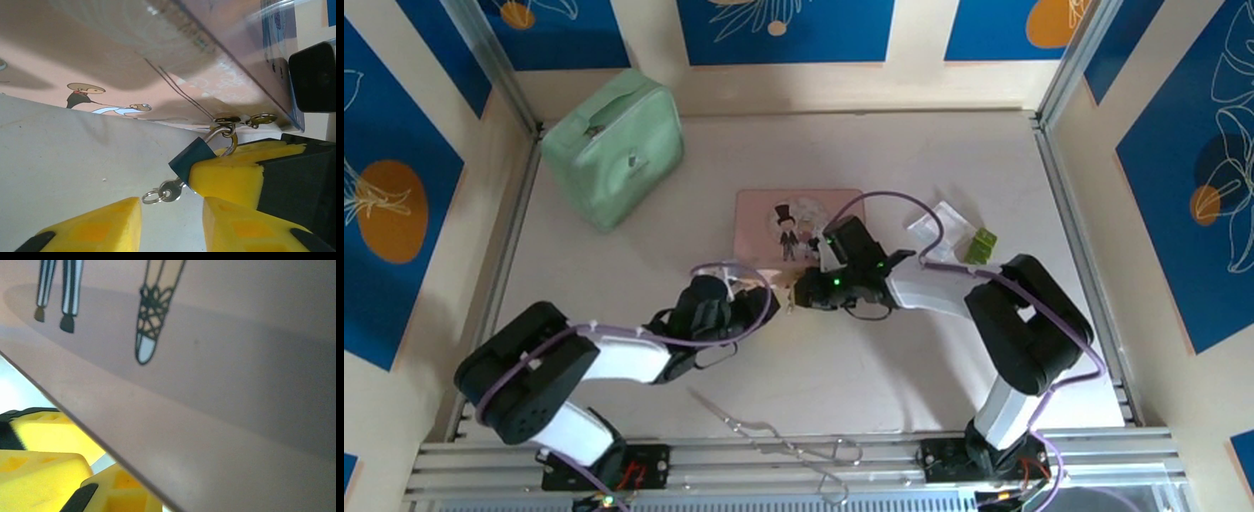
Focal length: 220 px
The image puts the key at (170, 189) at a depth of 12.9 cm.
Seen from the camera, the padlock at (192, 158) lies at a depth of 12.6 cm.
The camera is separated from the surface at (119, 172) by 13.2 cm.
